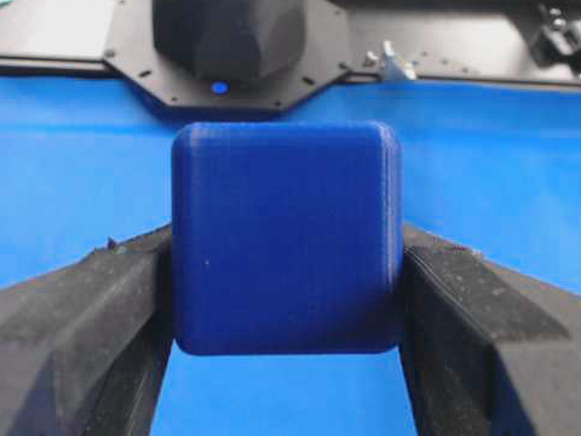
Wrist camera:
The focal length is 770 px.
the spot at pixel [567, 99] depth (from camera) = 61.7cm
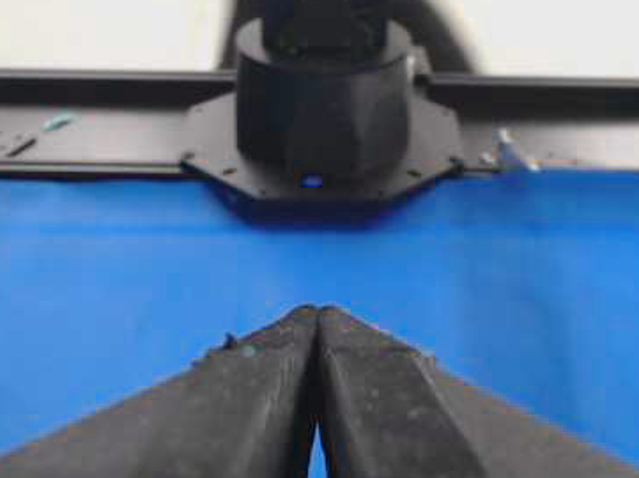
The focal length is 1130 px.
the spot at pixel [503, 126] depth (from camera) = 89.3cm
